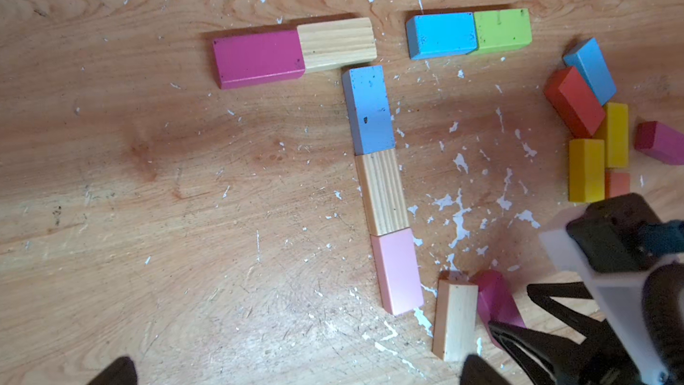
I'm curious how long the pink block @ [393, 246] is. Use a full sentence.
In the real world, the longest dimension of the pink block @ [393, 246] is about 5.9 centimeters.

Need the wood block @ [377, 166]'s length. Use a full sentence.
At its longest, the wood block @ [377, 166] measures roughly 5.9 centimeters.

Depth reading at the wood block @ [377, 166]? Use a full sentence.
The distance from the camera to the wood block @ [377, 166] is 24.7 centimeters.

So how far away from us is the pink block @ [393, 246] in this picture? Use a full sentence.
The distance from the camera to the pink block @ [393, 246] is 25.0 centimeters.

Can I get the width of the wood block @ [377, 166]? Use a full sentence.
The breadth of the wood block @ [377, 166] is about 3.2 centimeters.

